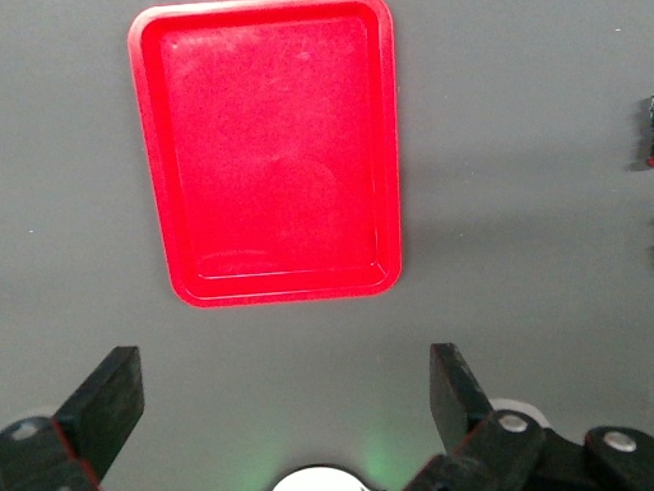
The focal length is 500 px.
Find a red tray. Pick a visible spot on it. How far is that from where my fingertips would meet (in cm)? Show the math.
Where the fingertips would meet: at (287, 377), depth ≈ 16.4 cm
Red tray: at (268, 111), depth ≈ 53.7 cm
Ahead = object depth - fingertip depth = 53.7 - 16.4 = 37.3 cm
Right of the fingertips ≈ -4.4 cm
Down from the fingertips ≈ -14.8 cm
Total distance = √(ahead² + right² + down²) = √(37.3² + (-4.4)² + (-14.8)²) = 40.4 cm
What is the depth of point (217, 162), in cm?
55.3
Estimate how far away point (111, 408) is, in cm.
13.0
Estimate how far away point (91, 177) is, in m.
0.556
